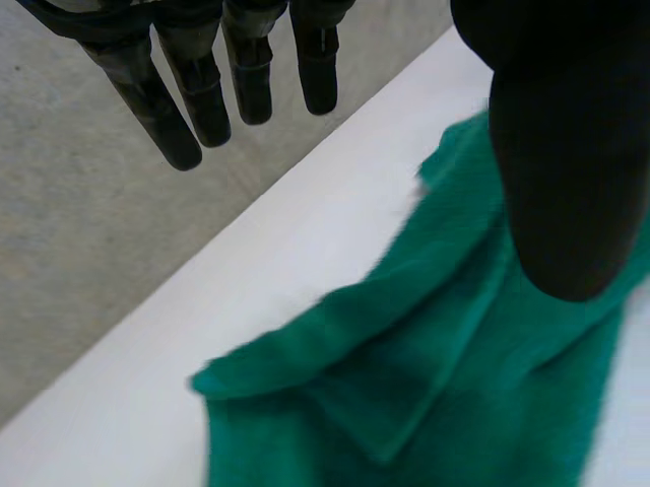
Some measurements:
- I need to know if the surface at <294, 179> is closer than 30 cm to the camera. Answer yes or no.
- No.
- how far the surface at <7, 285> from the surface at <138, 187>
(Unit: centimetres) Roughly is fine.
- 20 cm.
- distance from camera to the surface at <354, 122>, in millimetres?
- 688 mm.
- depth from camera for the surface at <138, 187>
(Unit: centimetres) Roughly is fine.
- 56 cm.
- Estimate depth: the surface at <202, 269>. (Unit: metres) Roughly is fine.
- 0.58 m.
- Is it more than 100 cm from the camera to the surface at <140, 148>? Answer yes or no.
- No.
